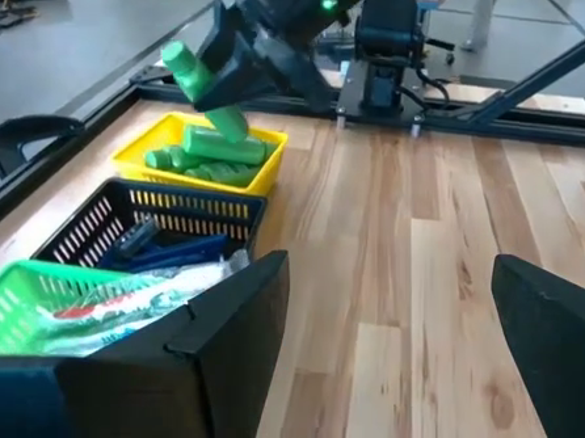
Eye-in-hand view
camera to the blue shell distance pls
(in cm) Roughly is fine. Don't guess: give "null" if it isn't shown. null
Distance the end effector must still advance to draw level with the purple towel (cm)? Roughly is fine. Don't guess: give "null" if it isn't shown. null
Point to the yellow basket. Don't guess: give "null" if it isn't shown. x=201, y=163
